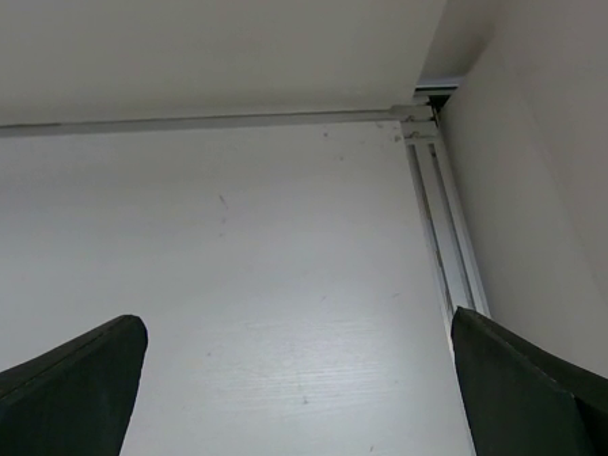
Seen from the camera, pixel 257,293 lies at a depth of 0.652 m.
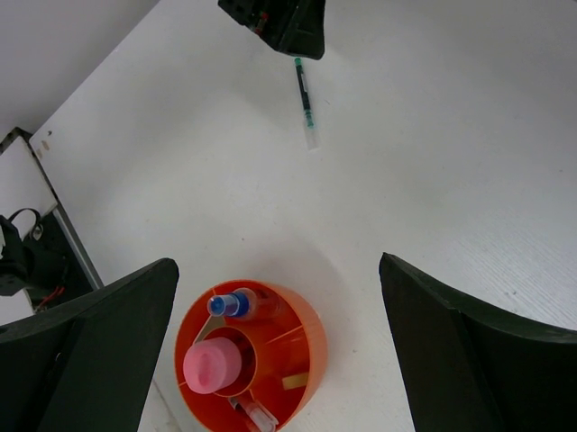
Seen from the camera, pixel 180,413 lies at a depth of 0.451 m.
